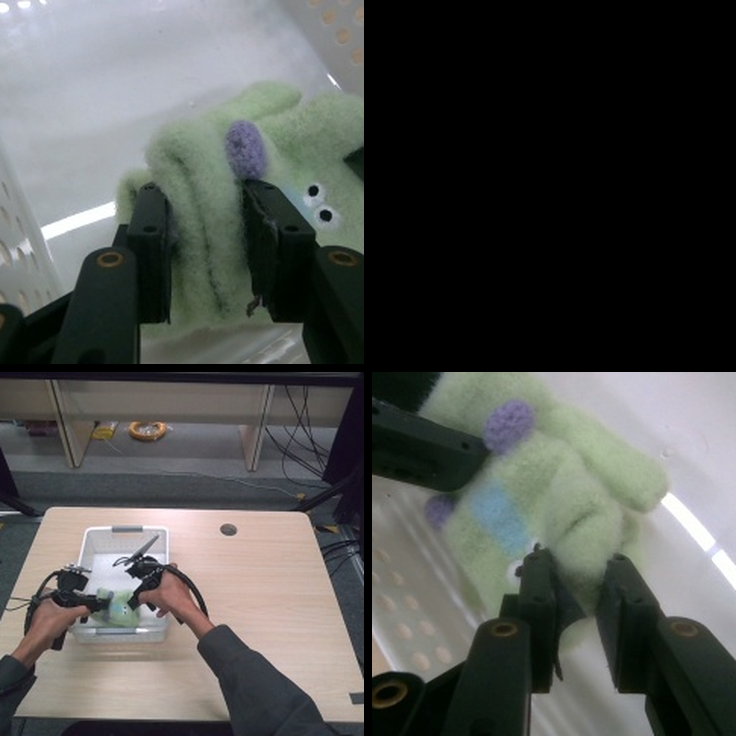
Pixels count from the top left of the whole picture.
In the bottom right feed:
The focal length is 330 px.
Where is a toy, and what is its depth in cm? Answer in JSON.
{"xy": [556, 500], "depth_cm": 9.7}
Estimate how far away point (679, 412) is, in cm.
15.4
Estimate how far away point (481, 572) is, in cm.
11.6
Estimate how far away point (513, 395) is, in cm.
12.0
